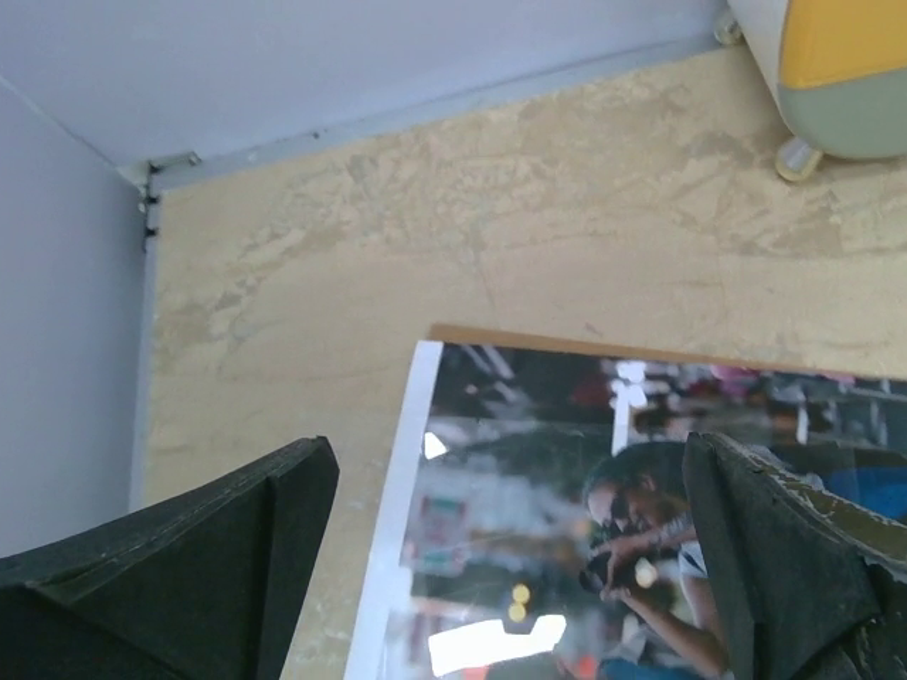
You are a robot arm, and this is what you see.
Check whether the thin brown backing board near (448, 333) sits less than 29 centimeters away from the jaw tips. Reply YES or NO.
YES

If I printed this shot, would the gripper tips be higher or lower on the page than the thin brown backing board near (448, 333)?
lower

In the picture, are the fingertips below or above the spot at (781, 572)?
above

